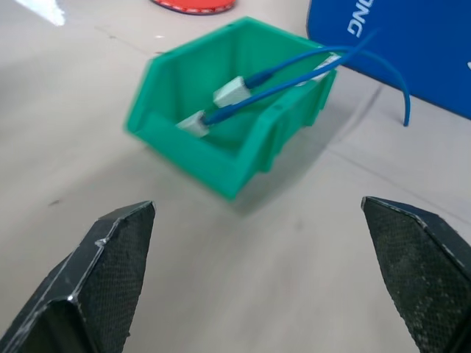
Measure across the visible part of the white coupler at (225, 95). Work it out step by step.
True size ≈ 3.5 cm
Opposite edges: (214, 102), (245, 85)
Size in the image = sqrt((245 - 214)^2 + (102 - 85)^2) = 35 px
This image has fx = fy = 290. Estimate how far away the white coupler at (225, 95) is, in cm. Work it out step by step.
Distance from the camera = focal length * true size / size in the image = 290 * 3.5 / 35 = 29.0 cm
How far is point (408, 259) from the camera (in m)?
0.076
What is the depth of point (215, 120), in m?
0.263
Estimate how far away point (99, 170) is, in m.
0.251
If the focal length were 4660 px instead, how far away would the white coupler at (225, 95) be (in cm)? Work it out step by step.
Distance from the camera = focal length * true size / size in the image = 4660 * 3.5 / 35 = 466.0 cm
